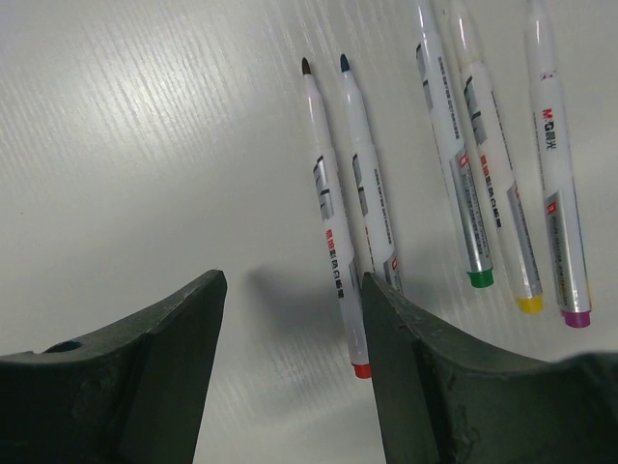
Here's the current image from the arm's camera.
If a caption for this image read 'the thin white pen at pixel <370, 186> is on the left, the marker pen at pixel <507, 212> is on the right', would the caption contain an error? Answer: no
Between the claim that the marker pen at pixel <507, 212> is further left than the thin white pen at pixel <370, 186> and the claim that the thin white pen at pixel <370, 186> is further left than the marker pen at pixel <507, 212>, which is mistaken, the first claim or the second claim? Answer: the first claim
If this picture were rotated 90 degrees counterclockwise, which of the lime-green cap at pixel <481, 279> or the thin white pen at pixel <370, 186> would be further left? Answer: the thin white pen
